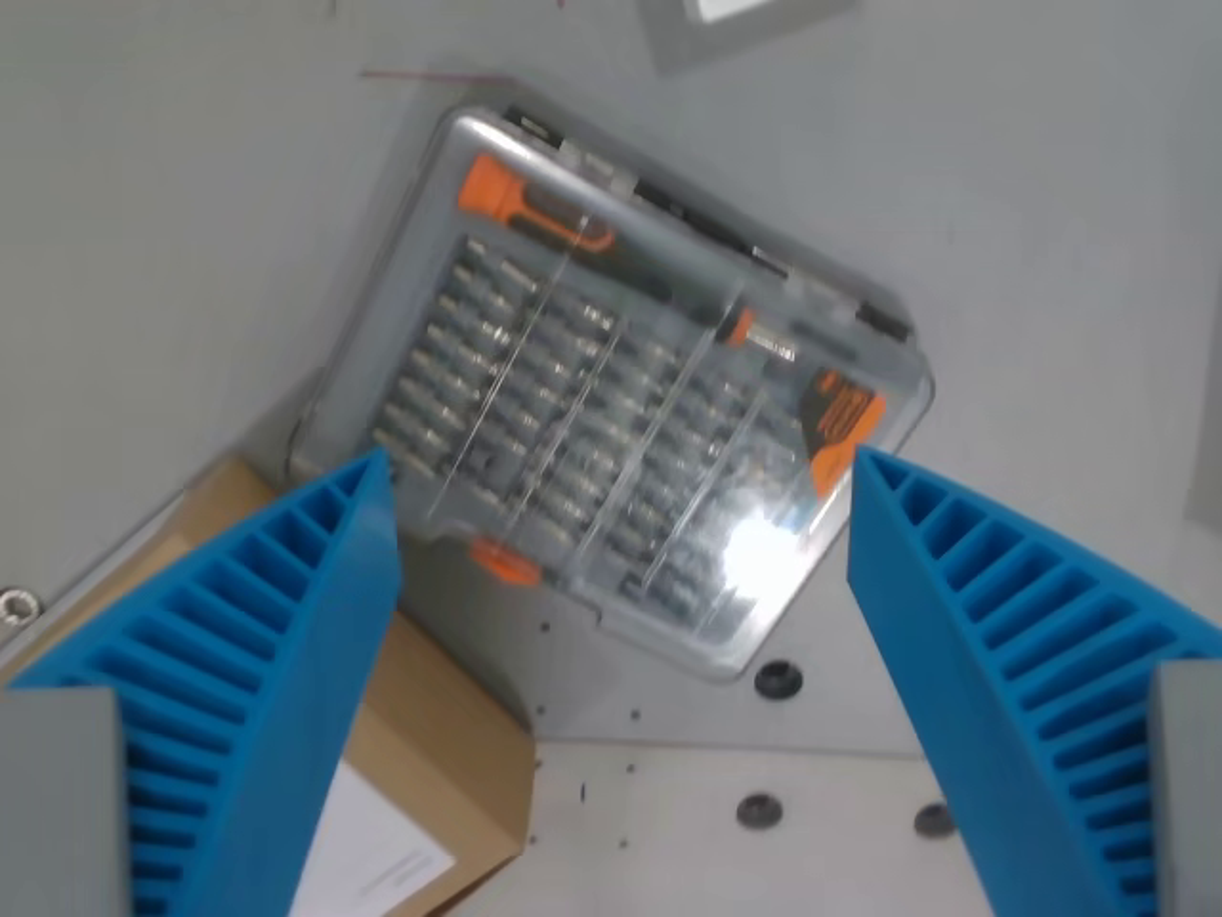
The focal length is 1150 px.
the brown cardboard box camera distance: 14.8 in
